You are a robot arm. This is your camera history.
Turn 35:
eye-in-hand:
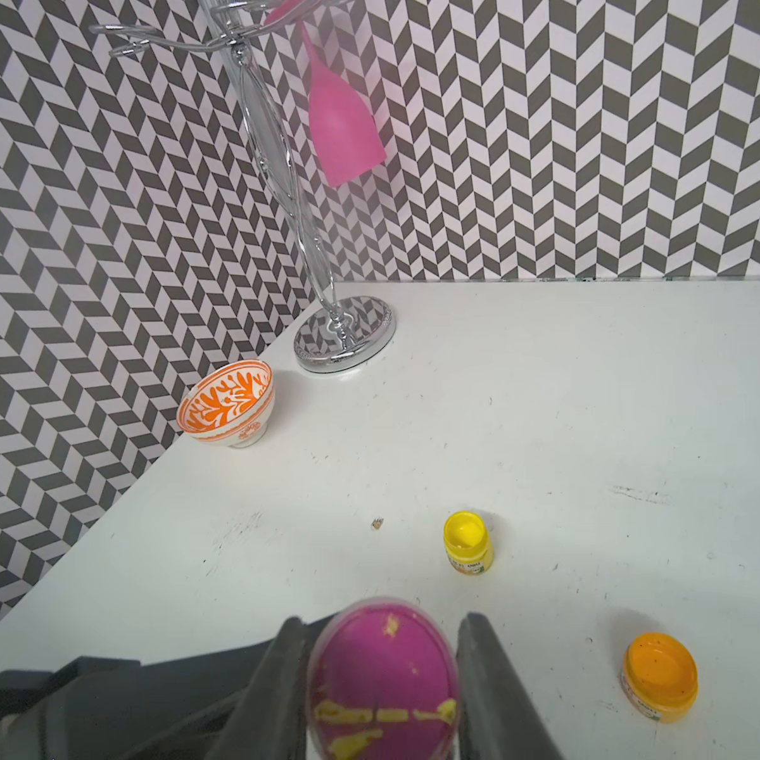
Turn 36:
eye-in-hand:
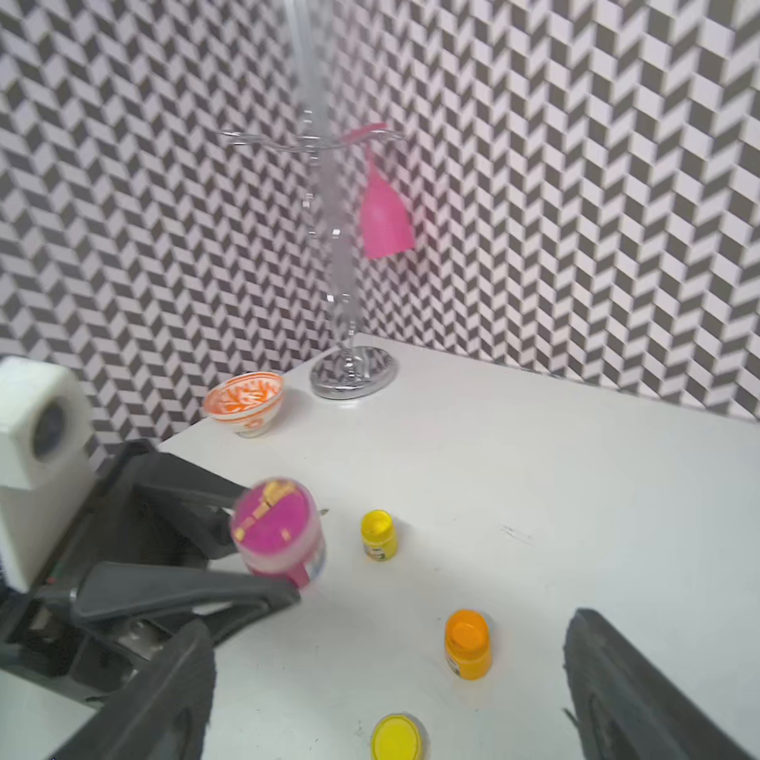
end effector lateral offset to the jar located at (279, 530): Left: 3.3 centimeters
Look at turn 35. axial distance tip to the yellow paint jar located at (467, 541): 16.6 centimeters
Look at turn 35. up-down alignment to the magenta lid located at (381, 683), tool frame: Down: 1.2 centimeters
